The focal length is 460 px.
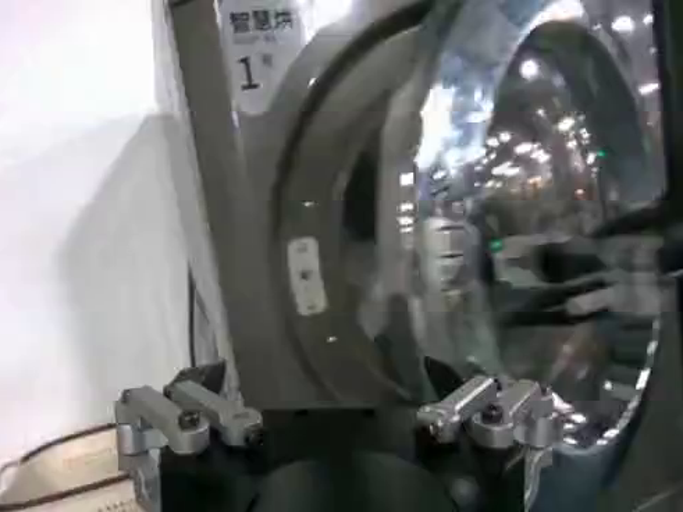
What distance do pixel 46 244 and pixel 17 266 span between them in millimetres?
88

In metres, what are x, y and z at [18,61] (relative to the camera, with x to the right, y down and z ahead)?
(-0.796, -0.479, 1.074)

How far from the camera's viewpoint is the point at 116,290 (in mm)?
1183

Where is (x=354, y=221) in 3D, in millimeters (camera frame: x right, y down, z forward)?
(14, -40, 552)

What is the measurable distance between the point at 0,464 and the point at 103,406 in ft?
0.91

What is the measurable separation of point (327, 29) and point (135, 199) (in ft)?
2.89

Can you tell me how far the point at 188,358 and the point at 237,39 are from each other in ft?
3.24

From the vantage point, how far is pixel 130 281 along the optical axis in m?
1.20

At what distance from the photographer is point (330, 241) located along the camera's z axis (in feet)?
1.77

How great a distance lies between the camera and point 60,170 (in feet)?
3.68

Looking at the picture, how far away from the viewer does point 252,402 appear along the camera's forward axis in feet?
1.70

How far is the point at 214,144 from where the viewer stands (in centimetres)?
48.7

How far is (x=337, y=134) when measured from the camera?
0.53 m

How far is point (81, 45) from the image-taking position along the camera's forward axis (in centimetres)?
112.3

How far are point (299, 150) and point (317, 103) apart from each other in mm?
56

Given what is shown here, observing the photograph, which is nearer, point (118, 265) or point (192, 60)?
point (192, 60)

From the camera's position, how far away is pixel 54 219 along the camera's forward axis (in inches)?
44.16

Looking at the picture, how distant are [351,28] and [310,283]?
286mm

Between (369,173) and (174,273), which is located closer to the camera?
(369,173)

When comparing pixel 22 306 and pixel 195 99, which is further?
pixel 22 306

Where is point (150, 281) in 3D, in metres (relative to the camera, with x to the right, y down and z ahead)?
(-0.520, 0.070, 1.215)
